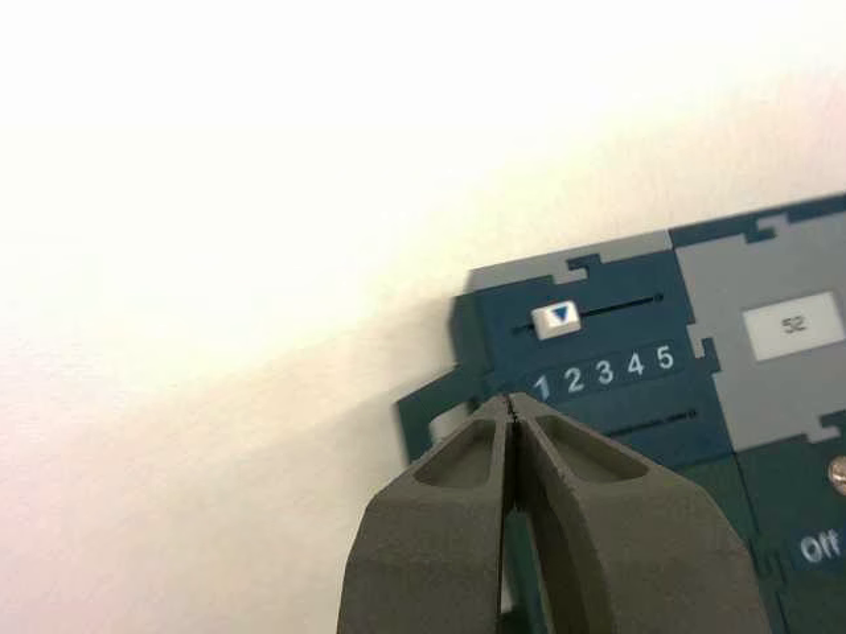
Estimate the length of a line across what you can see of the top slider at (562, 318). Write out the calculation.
Real size ≈ 2.0 cm
Edges: (535, 325), (578, 314)
Size in pixels = √((578 − 535)² + (325 − 314)²) = 44 px
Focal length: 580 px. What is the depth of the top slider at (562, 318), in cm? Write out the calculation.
Depth = focal length × real size / size in pixels = 580 × 2.0 / 44 = 26.4 cm
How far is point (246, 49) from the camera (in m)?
0.360
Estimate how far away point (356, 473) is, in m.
0.325
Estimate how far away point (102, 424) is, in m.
0.318
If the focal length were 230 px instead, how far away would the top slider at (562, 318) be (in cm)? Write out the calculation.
Depth = focal length × real size / size in pixels = 230 × 2.0 / 44 = 10.5 cm
